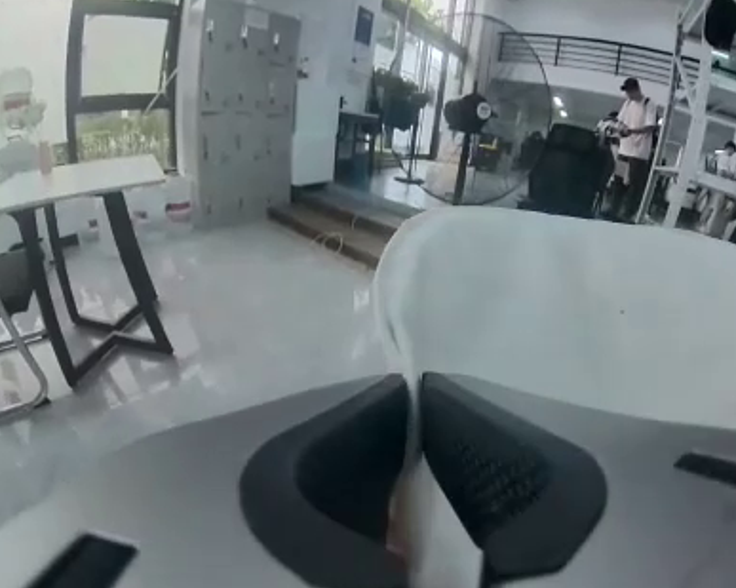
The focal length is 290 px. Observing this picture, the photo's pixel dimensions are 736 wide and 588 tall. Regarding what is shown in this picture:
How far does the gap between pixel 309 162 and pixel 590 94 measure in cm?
817.5

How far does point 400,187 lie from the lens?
3.421 meters

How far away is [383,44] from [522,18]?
5645mm

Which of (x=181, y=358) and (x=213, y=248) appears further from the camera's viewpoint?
(x=213, y=248)

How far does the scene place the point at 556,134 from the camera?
1486mm

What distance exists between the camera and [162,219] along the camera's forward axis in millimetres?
2308

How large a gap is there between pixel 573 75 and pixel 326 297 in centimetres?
886.3

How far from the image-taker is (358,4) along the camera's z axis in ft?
8.854

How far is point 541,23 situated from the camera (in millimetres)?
4785

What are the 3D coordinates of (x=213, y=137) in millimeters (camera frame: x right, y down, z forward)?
(-1403, -1282, 2184)

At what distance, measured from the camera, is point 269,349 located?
4.870 feet

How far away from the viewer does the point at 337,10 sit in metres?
2.572

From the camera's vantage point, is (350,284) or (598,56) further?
(598,56)

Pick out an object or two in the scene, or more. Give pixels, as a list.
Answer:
- white fabric [605, 320]

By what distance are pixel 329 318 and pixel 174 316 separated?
0.913 meters

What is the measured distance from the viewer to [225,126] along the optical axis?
86.30 inches

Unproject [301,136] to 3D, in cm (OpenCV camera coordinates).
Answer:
(-76.6, -165.0, 278.6)

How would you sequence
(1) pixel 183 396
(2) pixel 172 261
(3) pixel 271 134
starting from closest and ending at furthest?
(1) pixel 183 396
(2) pixel 172 261
(3) pixel 271 134
